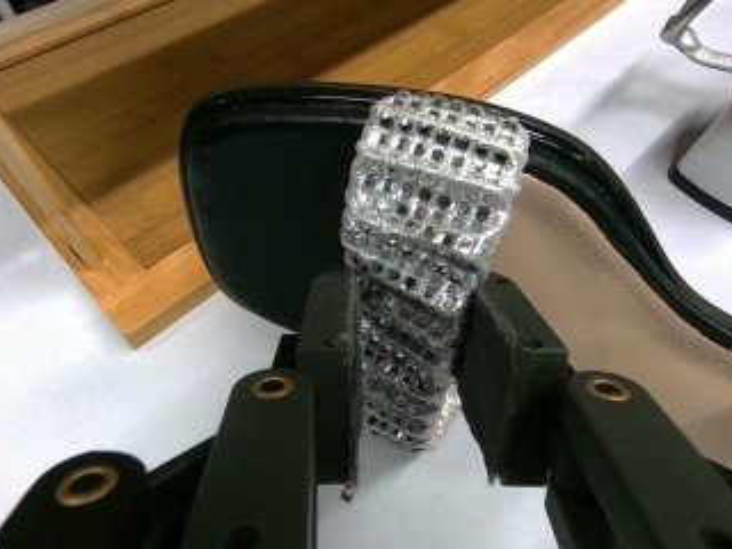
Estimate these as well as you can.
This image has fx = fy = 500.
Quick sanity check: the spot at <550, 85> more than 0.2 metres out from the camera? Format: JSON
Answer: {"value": true}
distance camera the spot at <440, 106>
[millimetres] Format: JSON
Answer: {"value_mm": 90}
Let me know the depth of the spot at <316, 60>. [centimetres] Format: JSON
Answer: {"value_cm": 27.9}
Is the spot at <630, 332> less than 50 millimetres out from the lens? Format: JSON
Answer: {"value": false}
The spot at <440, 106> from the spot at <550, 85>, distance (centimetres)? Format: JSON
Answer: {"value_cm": 21.0}
